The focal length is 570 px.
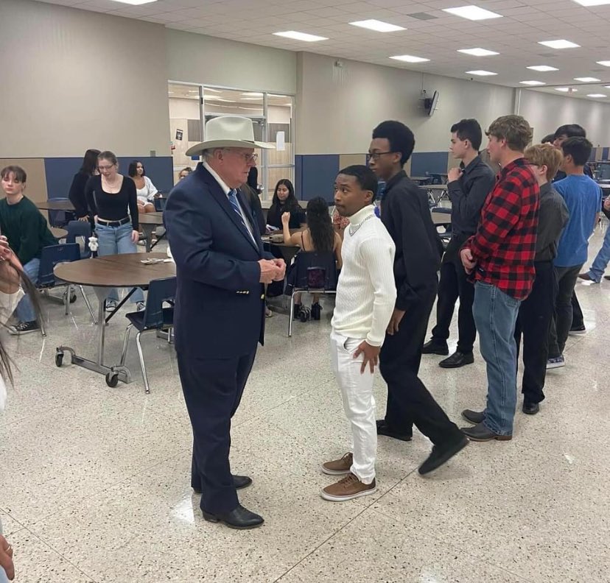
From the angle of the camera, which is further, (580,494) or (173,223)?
(580,494)

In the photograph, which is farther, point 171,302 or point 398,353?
point 171,302

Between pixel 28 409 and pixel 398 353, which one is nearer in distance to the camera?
pixel 398 353

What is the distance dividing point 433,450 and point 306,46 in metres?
10.8

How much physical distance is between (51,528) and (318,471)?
1.19 m

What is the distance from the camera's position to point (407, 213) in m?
2.45

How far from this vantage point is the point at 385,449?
2.98 m

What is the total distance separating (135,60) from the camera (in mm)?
9414

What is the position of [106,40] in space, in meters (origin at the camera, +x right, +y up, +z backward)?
(-3.13, 3.96, -8.96)

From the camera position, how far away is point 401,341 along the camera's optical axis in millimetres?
2594

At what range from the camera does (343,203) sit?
2.31 m

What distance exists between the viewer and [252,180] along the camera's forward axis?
26.1 feet

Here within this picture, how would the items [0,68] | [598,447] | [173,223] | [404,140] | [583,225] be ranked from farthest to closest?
[0,68], [583,225], [598,447], [404,140], [173,223]

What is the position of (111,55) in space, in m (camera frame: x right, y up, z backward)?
(-3.09, 3.77, -9.07)

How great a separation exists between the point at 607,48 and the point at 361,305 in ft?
41.4

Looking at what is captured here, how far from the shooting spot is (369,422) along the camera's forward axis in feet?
7.86

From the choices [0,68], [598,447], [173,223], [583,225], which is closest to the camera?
[173,223]

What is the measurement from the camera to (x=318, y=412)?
3.40 metres

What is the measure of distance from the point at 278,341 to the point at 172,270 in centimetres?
114

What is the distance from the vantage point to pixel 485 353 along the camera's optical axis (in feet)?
9.75

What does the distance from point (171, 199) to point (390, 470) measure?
5.51ft

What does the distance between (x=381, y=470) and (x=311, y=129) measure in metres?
11.2

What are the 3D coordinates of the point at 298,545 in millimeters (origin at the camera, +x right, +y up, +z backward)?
(-28, -1005, -2242)
